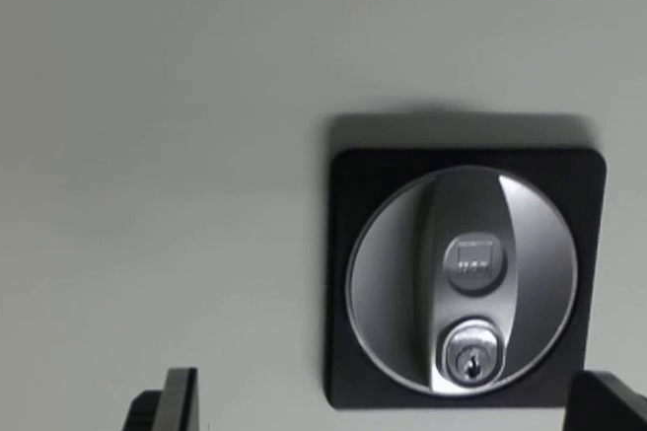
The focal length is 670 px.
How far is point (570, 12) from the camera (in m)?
0.20
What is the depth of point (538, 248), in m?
0.21
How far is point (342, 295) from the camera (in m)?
0.22
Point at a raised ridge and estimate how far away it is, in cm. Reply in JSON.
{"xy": [473, 305], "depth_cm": 20.8}
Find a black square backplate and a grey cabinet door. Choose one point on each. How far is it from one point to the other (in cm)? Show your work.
Black square backplate: at (353, 382), depth: about 22.4 cm
Grey cabinet door: at (19, 250), depth: about 21.6 cm
Difference in the image plane: about 11.7 cm
Depth difference = 22.4 - 21.6 = 0.8 cm
Straight-line distance = sqrt(difference in the image plane^2 + depth difference^2) = sqrt(11.7^2 + 0.8^2) = 11.7 cm
